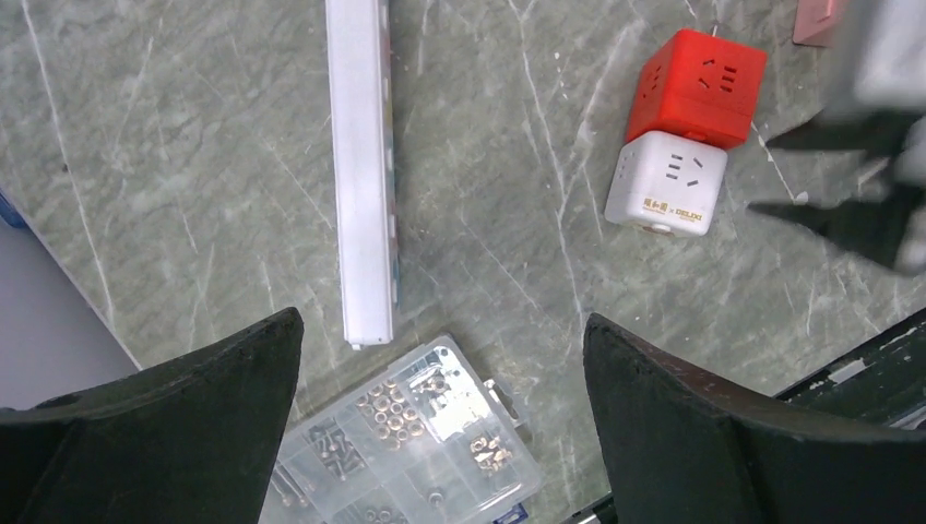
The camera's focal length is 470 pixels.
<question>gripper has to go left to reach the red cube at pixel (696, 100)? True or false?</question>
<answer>false</answer>
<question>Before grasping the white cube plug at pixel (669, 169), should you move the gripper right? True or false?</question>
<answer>true</answer>
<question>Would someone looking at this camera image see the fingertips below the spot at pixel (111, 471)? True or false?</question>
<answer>false</answer>
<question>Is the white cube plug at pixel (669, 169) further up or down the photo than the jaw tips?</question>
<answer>up</answer>
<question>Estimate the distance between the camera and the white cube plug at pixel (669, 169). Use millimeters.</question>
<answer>298</answer>
